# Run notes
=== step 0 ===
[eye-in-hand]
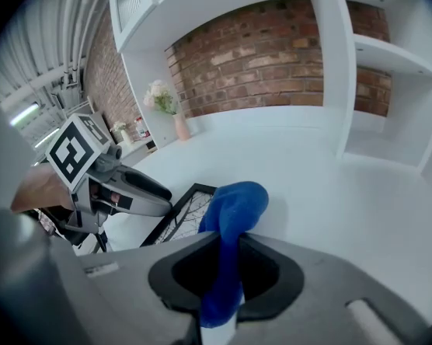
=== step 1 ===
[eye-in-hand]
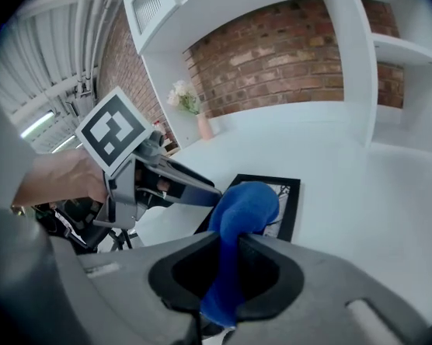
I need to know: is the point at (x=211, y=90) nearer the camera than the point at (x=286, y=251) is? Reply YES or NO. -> NO.
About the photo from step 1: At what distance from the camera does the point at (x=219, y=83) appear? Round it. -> 57 centimeters or so.
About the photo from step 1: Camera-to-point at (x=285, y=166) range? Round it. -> 21 centimeters from the camera.
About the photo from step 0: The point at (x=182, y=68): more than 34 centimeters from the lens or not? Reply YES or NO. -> YES.
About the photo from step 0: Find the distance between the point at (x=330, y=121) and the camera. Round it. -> I'd say 22 centimeters.
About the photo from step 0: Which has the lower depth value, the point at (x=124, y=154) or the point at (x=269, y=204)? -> The point at (x=269, y=204) is in front.
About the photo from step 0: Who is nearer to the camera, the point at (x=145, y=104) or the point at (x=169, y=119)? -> The point at (x=145, y=104) is in front.
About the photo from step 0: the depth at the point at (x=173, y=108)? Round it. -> Around 49 centimeters.
